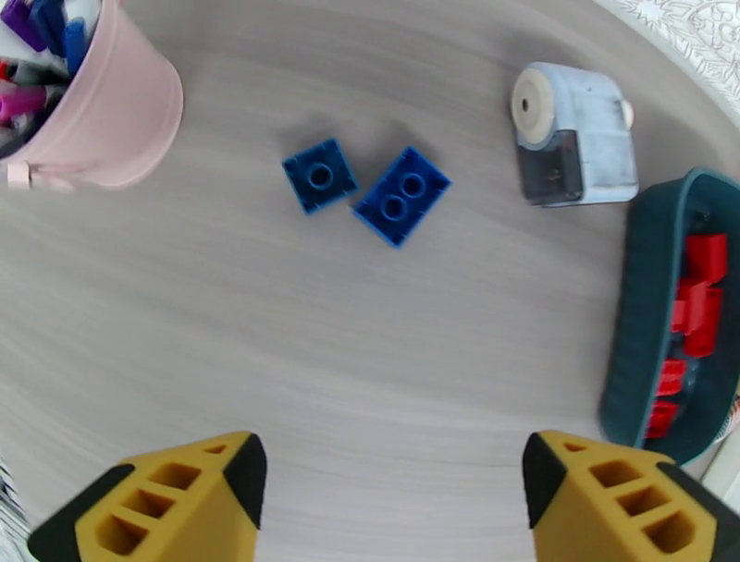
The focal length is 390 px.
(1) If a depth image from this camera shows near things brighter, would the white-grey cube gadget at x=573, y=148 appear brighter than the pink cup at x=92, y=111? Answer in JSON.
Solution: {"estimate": "no"}
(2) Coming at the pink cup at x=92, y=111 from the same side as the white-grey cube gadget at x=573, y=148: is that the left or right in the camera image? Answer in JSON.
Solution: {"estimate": "right"}
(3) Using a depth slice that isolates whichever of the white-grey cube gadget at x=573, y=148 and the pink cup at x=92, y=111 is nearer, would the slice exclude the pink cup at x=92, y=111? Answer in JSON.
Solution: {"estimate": "no"}
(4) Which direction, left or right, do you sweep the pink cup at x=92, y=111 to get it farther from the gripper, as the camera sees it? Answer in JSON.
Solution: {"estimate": "left"}
